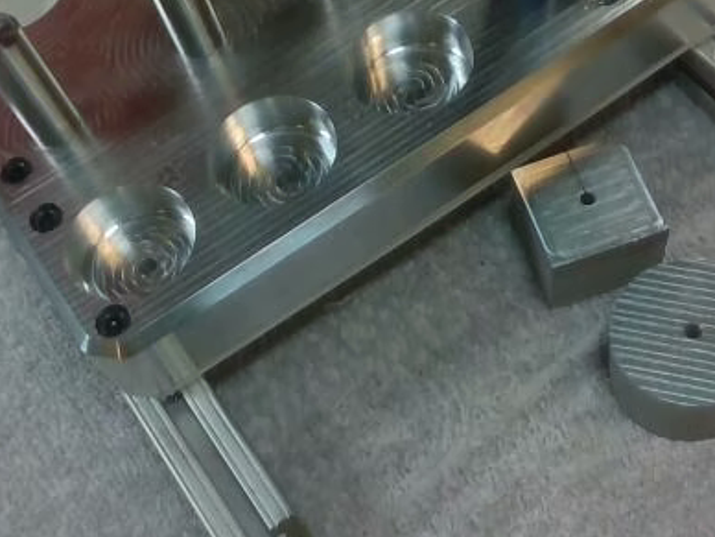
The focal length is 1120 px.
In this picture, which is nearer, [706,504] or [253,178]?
[706,504]

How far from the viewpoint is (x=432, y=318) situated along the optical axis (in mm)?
380

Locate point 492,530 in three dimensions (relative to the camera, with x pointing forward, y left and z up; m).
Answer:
(0.339, -0.042, -0.081)

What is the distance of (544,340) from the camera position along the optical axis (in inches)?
14.49

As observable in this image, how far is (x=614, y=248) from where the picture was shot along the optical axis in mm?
349

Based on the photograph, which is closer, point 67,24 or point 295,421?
point 295,421

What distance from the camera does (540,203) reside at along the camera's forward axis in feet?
1.18

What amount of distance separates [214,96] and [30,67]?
5.6cm

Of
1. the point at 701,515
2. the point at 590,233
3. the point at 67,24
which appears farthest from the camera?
the point at 67,24

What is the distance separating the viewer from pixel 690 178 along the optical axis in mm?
389

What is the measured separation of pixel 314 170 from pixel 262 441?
9.1 centimetres

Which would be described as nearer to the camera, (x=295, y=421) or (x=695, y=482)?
(x=695, y=482)

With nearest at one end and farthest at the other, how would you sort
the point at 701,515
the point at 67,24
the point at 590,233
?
the point at 701,515
the point at 590,233
the point at 67,24

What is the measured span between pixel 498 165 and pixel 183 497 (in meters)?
0.15

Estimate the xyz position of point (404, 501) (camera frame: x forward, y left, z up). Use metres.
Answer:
(0.349, -0.015, -0.073)

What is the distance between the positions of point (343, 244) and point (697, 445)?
0.13m

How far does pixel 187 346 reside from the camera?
0.34 metres

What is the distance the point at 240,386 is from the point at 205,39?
0.11m

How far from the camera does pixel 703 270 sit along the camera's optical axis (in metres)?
0.34

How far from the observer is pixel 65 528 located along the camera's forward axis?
366 mm

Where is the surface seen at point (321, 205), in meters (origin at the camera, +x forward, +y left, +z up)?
(0.342, 0.011, 0.019)

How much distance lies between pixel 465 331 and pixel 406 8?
0.11 meters

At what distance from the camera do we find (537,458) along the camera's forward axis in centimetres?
34.8
